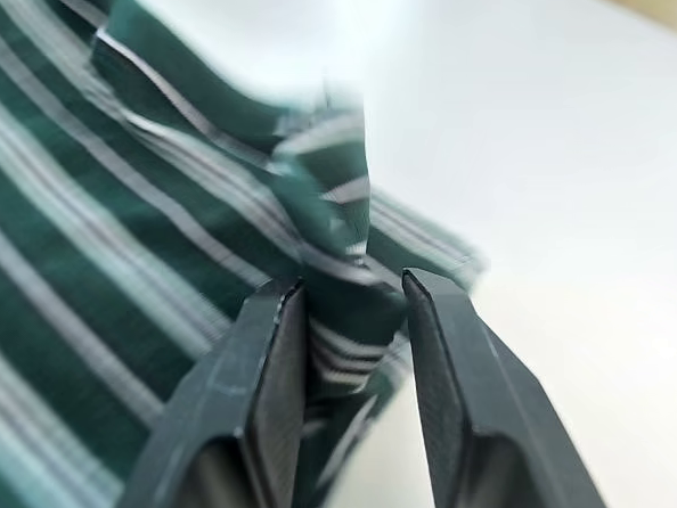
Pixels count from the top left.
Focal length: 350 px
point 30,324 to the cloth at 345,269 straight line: 0.07 m
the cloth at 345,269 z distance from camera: 0.07 m
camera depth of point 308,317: 0.08 m
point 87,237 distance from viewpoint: 0.09 m
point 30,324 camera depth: 0.08 m
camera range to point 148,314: 0.08 m
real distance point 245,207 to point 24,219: 0.06 m
